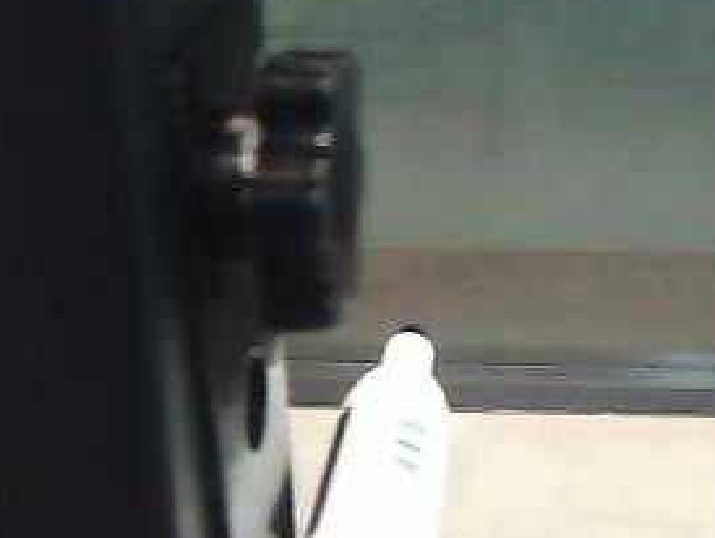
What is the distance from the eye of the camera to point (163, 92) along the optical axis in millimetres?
82

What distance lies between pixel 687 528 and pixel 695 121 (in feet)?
1.825

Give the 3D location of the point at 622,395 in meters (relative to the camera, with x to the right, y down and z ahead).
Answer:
(0.401, 0.191, 1.776)

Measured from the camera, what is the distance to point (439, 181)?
1.669m

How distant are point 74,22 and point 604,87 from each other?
160.0 centimetres

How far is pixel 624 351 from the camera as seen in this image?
177.0 cm

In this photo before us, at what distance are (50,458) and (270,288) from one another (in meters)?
0.021

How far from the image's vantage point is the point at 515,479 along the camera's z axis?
5.455ft

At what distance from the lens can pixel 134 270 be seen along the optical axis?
83 millimetres

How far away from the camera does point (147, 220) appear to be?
8.2cm

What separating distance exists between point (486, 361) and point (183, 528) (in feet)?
5.574

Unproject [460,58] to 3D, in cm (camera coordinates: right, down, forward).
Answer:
(13.9, -28.1, 160.6)

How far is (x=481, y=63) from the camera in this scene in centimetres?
160.9

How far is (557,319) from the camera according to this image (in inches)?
68.88

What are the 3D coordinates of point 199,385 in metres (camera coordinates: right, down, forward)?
(-0.012, 0.009, 0.091)

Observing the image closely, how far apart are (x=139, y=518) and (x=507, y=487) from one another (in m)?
1.593

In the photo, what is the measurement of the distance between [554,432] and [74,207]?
1.756 meters

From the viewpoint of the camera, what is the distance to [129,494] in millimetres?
90
